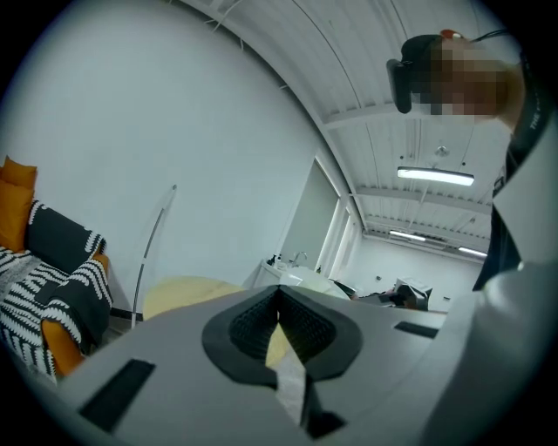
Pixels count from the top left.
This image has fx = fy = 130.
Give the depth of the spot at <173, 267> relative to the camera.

77.9 cm

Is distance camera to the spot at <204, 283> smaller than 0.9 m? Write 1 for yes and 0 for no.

1

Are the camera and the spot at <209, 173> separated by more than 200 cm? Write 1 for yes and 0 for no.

0

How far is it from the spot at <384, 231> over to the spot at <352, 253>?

150.6 cm

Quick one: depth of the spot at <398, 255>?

371.8 cm

